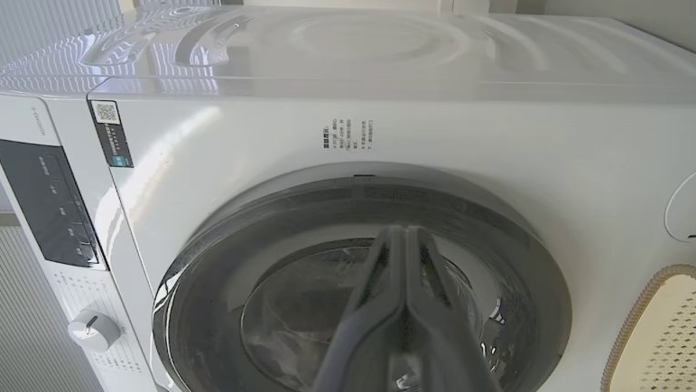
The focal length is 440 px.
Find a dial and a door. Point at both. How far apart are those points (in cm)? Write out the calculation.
Dial: pixel (93, 331), depth ≈ 50.0 cm
Door: pixel (210, 312), depth ≈ 46.3 cm
Offset across the image ≈ 15.6 cm
Depth offset = 50.0 − 46.3 = 3.7 cm
Total distance = √(offset across the image² + depth offset²) = √(15.6² + 3.7²) = 16.0 cm
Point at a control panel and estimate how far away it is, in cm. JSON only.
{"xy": [49, 204], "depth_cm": 43.0}
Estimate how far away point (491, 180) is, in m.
0.42
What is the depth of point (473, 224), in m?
0.40
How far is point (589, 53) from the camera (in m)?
0.51
